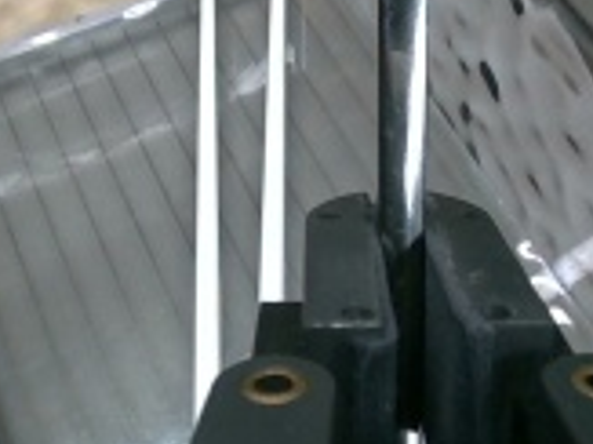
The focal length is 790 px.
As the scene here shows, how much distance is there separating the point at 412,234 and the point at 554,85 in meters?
0.084

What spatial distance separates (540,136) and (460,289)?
105 millimetres

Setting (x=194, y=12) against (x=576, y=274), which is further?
(x=194, y=12)

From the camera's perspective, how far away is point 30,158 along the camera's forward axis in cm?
22.2

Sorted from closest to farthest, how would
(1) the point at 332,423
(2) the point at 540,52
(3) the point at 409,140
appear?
(1) the point at 332,423
(3) the point at 409,140
(2) the point at 540,52

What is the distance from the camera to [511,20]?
0.169m

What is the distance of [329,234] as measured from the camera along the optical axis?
100 mm

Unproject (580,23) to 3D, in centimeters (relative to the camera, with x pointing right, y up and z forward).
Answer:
(5.4, 3.8, 14.8)

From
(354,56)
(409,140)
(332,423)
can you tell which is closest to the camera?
(332,423)

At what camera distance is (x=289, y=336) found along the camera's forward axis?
8.7 centimetres

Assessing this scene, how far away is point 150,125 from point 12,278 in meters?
0.056

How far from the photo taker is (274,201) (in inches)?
8.25

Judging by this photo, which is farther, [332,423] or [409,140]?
[409,140]

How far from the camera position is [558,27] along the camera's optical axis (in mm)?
154

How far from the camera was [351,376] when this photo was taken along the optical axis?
7.9 centimetres

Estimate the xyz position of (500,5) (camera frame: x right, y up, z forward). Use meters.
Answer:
(0.045, 0.047, 0.170)

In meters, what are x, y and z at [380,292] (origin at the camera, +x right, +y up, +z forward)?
(0.009, -0.008, 0.086)

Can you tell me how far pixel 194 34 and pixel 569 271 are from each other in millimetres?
130

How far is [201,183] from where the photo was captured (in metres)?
0.210

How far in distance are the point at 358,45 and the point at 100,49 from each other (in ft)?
0.256

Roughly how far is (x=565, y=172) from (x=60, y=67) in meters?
0.149

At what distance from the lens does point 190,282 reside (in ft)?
0.668

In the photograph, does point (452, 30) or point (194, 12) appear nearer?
point (452, 30)
